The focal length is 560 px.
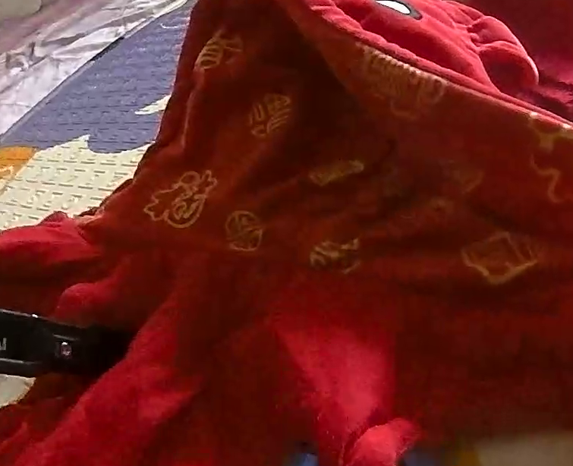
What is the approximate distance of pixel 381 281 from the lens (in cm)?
17.1

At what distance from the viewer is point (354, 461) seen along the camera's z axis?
129 mm

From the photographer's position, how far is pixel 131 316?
0.717 ft

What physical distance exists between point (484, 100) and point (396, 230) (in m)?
0.050

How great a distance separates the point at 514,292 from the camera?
0.156 m

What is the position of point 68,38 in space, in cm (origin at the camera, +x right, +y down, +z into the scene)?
(-35.3, -32.0, 82.9)

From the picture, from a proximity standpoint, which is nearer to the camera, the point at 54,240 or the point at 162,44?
the point at 54,240

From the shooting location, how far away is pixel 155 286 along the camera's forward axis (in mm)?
219

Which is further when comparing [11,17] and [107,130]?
[11,17]

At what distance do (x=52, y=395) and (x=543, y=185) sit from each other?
0.594 ft

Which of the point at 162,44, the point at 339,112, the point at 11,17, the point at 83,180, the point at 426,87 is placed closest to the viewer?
the point at 426,87

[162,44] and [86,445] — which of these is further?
[162,44]

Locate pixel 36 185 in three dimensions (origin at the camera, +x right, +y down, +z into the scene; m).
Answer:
(-0.199, -0.043, 0.420)

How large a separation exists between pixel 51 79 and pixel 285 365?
64.2 centimetres

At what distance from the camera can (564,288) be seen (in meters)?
0.151

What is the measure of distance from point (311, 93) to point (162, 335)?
0.352ft

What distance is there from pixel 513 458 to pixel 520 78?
7.70 inches

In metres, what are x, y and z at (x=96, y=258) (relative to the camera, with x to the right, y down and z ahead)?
(-0.085, 0.009, 0.244)

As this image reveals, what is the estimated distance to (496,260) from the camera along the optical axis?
0.159m

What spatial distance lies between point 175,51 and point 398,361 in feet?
1.569

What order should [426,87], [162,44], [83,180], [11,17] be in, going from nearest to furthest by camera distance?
[426,87] → [83,180] → [162,44] → [11,17]

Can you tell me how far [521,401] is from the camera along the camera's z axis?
148 mm

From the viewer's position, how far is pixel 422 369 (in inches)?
6.21
